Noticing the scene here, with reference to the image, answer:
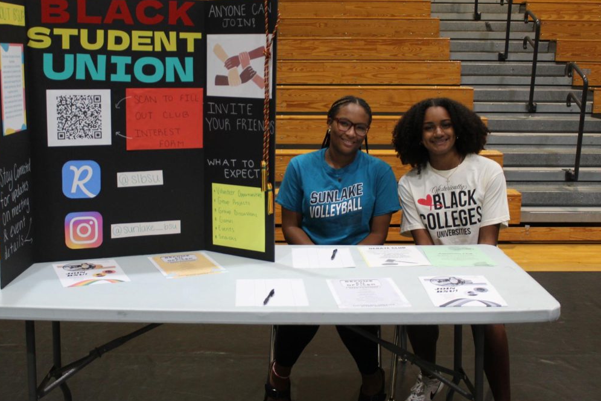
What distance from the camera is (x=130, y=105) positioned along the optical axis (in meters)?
2.14

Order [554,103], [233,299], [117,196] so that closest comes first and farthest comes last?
[233,299] → [117,196] → [554,103]

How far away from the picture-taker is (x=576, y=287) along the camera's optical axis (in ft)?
12.6

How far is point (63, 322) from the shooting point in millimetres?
3242

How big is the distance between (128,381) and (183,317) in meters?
1.16

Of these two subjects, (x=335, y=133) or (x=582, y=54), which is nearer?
(x=335, y=133)

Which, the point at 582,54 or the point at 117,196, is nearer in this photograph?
the point at 117,196

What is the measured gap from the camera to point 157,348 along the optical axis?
3068 millimetres

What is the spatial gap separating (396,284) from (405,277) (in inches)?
2.8

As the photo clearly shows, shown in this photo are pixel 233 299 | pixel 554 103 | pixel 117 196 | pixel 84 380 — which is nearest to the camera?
pixel 233 299

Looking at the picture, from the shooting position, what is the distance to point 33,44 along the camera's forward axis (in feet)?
6.57

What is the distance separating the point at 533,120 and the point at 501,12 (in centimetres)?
174

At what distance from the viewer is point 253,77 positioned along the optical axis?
2.11 meters

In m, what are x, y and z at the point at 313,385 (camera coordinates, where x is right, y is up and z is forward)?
(0.05, -0.74, 2.78)

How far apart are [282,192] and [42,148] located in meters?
0.86

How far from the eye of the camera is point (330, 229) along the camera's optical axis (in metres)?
2.52

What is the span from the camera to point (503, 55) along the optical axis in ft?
20.1

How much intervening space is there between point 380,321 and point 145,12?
117 centimetres

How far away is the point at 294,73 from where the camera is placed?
5674mm

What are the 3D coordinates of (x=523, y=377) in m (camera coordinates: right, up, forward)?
(0.90, -0.71, 2.84)

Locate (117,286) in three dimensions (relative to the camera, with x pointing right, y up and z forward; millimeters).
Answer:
(-514, -241, 1932)

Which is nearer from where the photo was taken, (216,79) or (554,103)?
(216,79)

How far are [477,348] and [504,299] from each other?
0.22 m
